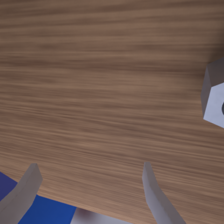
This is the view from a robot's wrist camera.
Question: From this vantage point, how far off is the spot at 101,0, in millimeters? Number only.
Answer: 77

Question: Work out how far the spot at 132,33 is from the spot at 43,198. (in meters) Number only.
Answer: 2.411

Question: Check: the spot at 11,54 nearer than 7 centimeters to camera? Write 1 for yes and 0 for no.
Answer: 0

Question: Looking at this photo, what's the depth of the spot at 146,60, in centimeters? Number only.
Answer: 9.2

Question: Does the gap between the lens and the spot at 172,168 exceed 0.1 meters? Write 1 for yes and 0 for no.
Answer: 1

